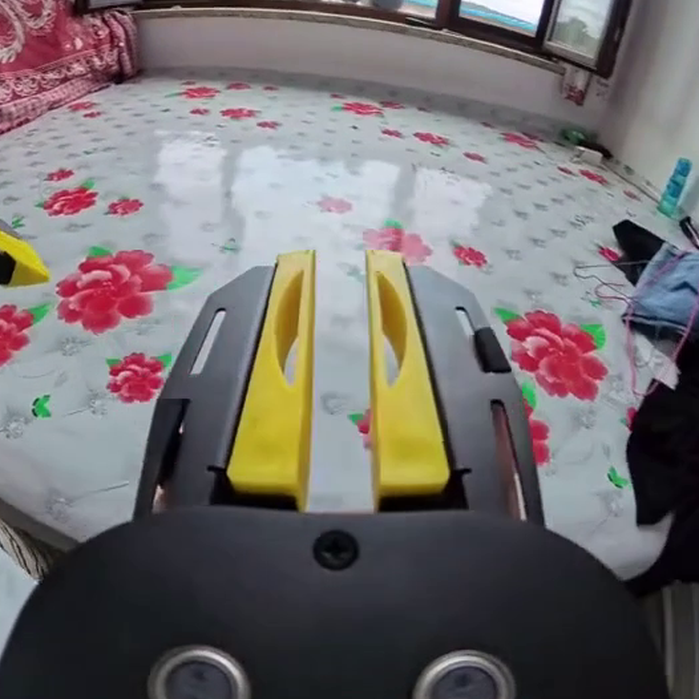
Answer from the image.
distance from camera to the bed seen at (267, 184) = 77.9 cm.
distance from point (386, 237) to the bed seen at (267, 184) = 31.5 cm.
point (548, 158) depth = 125.5 cm.
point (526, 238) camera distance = 78.9 cm.
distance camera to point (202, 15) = 122.7 cm.
